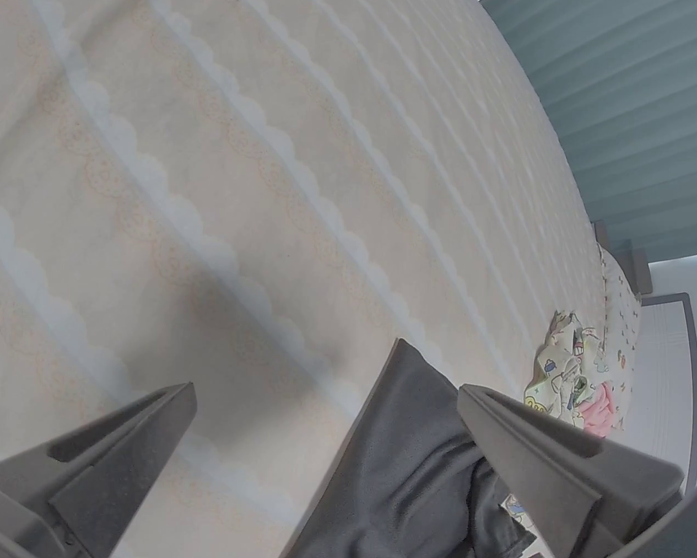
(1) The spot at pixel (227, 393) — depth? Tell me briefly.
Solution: The depth of the spot at pixel (227, 393) is 0.134 m.
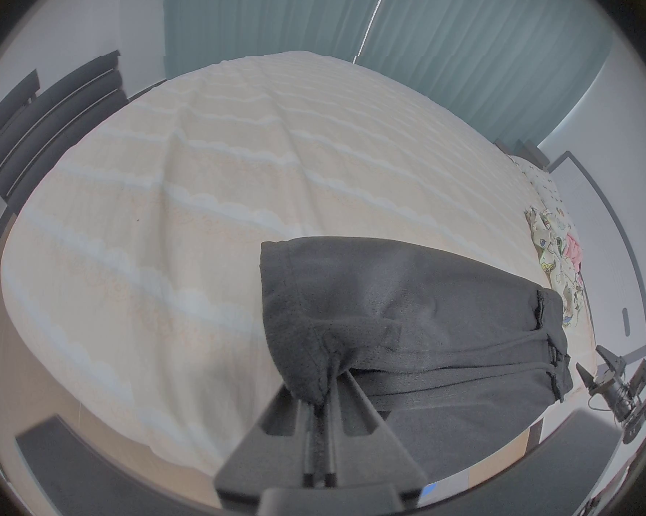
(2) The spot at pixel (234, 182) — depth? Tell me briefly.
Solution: The depth of the spot at pixel (234, 182) is 0.151 m.
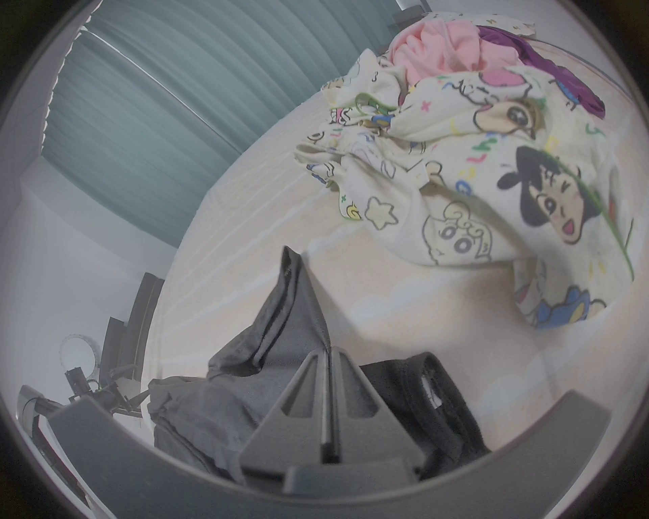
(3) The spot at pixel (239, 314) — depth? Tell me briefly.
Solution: The depth of the spot at pixel (239, 314) is 0.196 m.
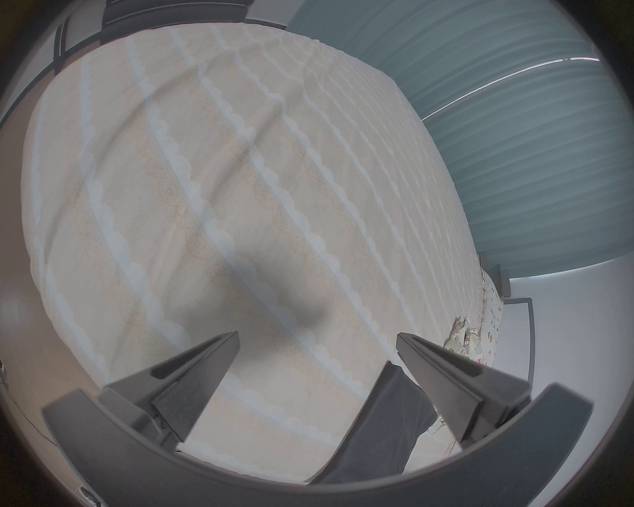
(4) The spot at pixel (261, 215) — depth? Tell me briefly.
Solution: The depth of the spot at pixel (261, 215) is 0.154 m.
